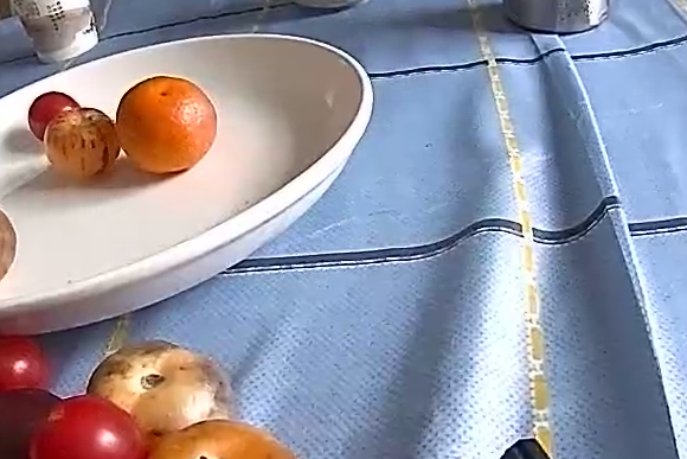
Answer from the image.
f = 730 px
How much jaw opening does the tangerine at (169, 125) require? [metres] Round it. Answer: 0.05m
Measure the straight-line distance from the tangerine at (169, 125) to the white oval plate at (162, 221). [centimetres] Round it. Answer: 4cm
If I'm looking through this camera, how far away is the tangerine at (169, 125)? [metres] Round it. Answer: 0.32m
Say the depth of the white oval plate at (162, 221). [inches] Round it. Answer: 12in
